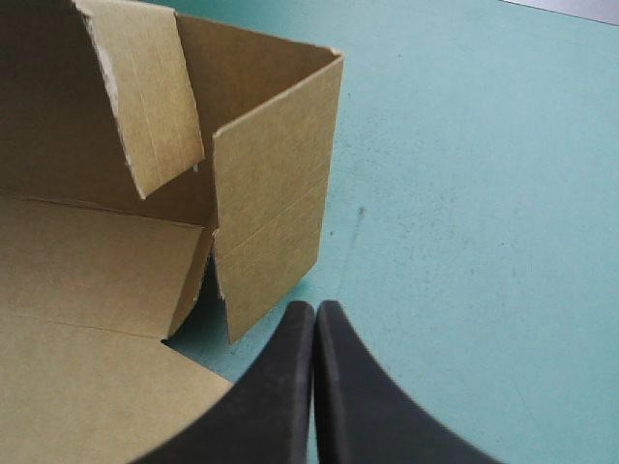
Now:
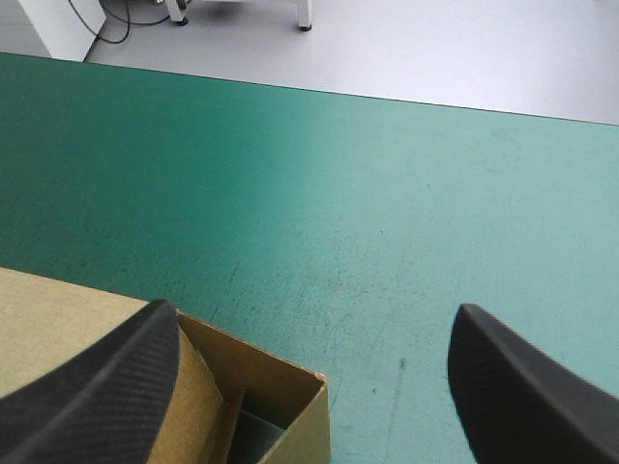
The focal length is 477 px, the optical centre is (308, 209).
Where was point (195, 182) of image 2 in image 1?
hidden
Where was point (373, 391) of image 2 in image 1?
[331, 233]
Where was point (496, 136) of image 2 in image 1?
[469, 17]
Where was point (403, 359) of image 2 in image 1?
[362, 207]
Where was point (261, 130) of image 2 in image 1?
out of view
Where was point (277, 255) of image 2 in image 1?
hidden
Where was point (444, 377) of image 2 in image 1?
[400, 224]
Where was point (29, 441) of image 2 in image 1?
on the gripper
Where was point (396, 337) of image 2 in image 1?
[356, 188]
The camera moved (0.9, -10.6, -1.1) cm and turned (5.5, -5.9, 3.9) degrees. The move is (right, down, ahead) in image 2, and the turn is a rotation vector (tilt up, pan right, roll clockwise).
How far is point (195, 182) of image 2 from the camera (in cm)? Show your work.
Same point in image 1: hidden, so can't triangulate
Depth by eye ~ 59.1 cm
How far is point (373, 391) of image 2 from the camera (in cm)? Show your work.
Same point in image 1: (331, 233)
Lens distortion: small
Corrected for the turn = (331, 233) rotated by (-5.5, 5.9, -3.9) degrees = (384, 276)
Parallax in y = 276 - 391 = -115 px
Pixels from centre = 276 - 209 = 67 px
Depth = (focal length * move down - pixels from centre * move ahead) / parallax = (477 * (-10.6) - 67 * (-1.1)) / (-115) = (-5056.2 - (-73.7)) / (-115) = -4982.5 / (-115) = 43.3 cm
